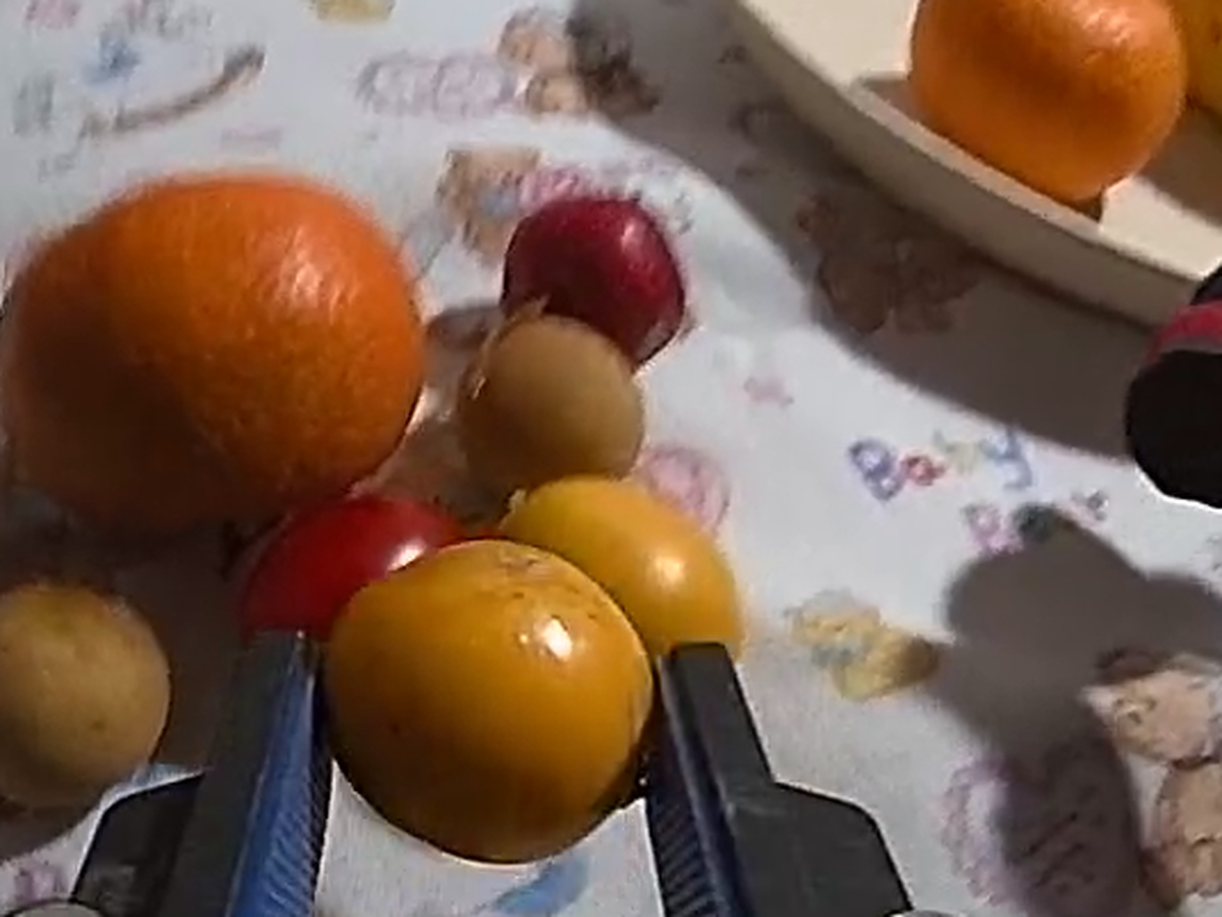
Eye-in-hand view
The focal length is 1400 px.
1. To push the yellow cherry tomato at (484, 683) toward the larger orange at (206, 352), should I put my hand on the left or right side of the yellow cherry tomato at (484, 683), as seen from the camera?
right
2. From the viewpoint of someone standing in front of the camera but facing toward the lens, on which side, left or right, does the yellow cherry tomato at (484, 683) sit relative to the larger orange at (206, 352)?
left
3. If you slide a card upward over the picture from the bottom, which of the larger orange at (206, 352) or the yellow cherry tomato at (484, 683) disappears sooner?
the yellow cherry tomato
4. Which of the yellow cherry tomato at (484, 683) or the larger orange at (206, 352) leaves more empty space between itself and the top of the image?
the yellow cherry tomato
